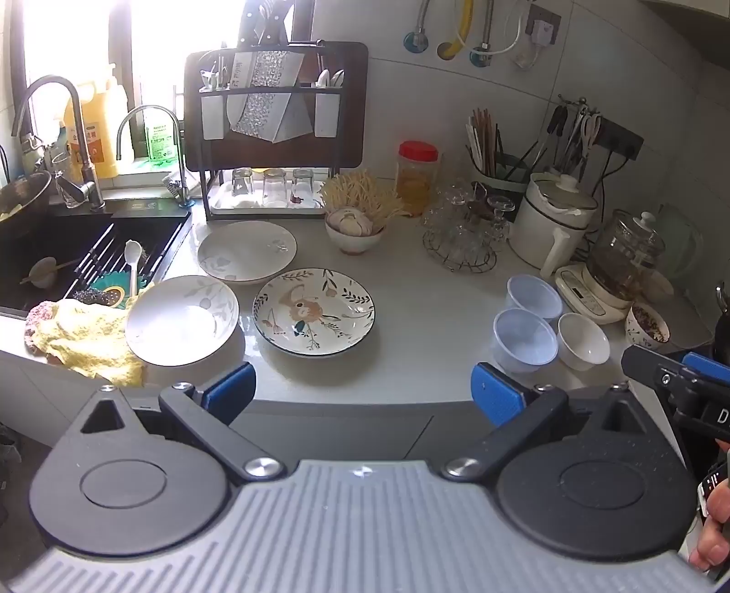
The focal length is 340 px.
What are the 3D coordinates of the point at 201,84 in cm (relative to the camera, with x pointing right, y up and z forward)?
(-31.8, 39.4, 52.9)

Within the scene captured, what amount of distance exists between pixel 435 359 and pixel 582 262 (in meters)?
0.548

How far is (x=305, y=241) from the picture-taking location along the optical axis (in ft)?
2.257

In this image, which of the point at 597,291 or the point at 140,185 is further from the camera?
the point at 140,185

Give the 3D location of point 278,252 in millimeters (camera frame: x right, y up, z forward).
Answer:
(-164, 64, 640)

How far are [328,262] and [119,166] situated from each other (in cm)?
71.6

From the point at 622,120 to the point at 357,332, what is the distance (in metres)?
0.994

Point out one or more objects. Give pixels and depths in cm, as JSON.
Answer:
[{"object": "bench", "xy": [424, 329], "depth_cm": 55.0}, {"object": "flowered plate", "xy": [313, 310], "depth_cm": 53.6}, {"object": "yellow cloth", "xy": [87, 339], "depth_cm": 40.9}, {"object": "white plate", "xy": [182, 319], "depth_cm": 48.9}, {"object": "small white bowl", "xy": [583, 339], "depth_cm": 55.1}]

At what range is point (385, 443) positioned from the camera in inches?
21.25

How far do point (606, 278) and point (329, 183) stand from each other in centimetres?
61.6

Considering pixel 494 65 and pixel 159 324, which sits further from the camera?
pixel 494 65

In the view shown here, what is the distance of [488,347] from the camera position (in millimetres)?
536

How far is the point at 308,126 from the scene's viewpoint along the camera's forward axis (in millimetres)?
626

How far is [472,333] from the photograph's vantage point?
55.6 centimetres

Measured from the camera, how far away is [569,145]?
699 mm

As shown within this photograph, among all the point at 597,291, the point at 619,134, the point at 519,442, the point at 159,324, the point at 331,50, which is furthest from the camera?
the point at 619,134

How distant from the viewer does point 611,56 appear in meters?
0.589

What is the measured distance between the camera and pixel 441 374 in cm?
48.4
